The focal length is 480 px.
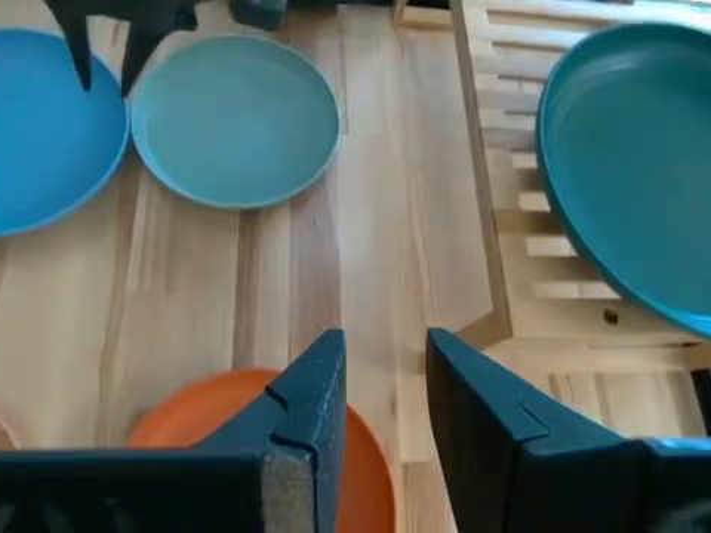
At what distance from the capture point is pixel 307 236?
0.426 meters

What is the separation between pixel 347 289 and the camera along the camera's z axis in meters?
0.415

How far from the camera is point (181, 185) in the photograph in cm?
41.4

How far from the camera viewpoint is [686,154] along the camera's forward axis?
11.50 inches

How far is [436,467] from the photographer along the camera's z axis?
37.7 centimetres

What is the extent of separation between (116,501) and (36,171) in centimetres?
45.6

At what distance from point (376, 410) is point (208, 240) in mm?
200

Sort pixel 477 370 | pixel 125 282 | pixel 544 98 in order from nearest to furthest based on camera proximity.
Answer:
1. pixel 477 370
2. pixel 544 98
3. pixel 125 282

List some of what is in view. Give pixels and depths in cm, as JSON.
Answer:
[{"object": "sage plate", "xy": [234, 119], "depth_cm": 45.2}]

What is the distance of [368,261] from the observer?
0.428 meters

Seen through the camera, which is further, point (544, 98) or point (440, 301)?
point (440, 301)

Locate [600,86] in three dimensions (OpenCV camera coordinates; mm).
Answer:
(148, -109, 292)

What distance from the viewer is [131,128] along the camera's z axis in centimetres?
41.2

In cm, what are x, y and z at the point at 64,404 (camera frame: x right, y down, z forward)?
(-21.5, 10.2, 34.7)

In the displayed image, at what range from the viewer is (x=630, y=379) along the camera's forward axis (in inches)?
16.90

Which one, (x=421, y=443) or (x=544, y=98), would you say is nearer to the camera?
(x=544, y=98)

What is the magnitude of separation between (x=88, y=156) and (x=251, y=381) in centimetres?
24.3

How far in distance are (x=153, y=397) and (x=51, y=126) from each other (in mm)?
258
